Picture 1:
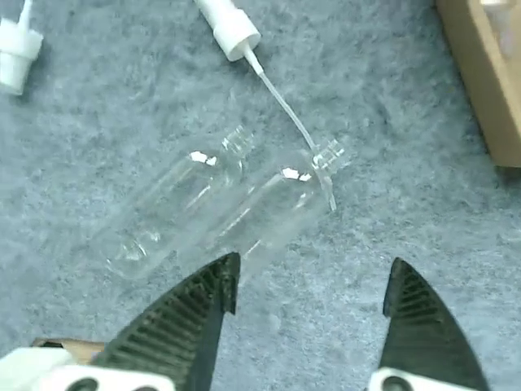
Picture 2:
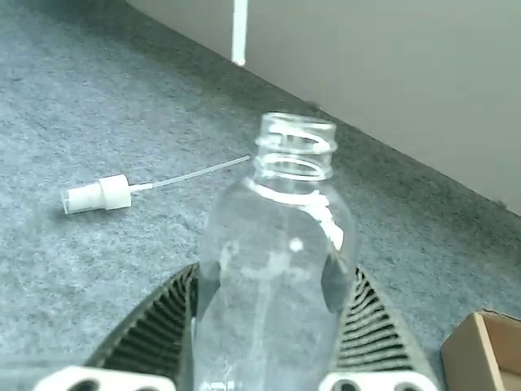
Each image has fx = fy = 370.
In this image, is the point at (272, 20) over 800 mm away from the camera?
no
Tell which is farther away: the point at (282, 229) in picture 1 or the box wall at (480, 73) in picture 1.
the point at (282, 229) in picture 1
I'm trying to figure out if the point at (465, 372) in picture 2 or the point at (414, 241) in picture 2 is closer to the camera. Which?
the point at (465, 372) in picture 2
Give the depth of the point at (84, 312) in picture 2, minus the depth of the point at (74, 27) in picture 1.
-41 mm
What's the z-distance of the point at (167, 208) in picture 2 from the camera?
around 272 mm
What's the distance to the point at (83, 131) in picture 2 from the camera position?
around 317 mm
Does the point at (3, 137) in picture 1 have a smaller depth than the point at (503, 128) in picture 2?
yes
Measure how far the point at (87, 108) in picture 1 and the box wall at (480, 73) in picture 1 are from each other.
around 231 mm
